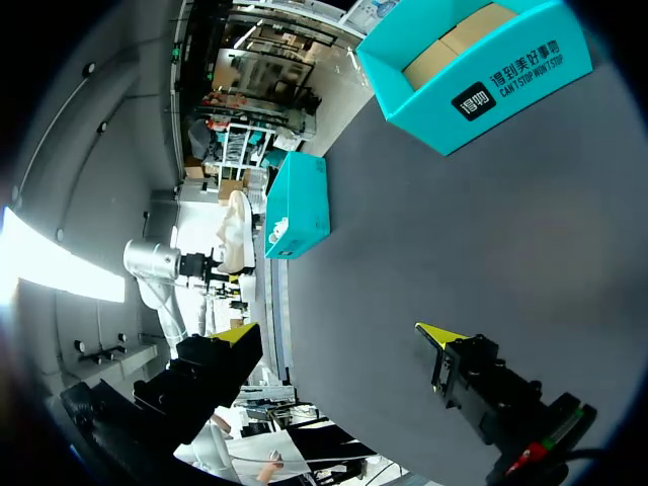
Q: Which is the closer of the two, the point at (170, 219) or the point at (297, 404)? Tell me briefly.
A: The point at (297, 404) sits closer.
Q: closer one? the point at (357, 148) / the point at (198, 208)
Tell me briefly.
A: The point at (357, 148) is nearer.
Q: The point at (366, 114) to the point at (447, 214), how far? Tell me briefly.
A: Estimated: 0.40 m.
Q: Roughly how far is the point at (298, 110) from the point at (357, 148) in the actual scene? Tell me briefly.
A: Roughly 3.26 m.
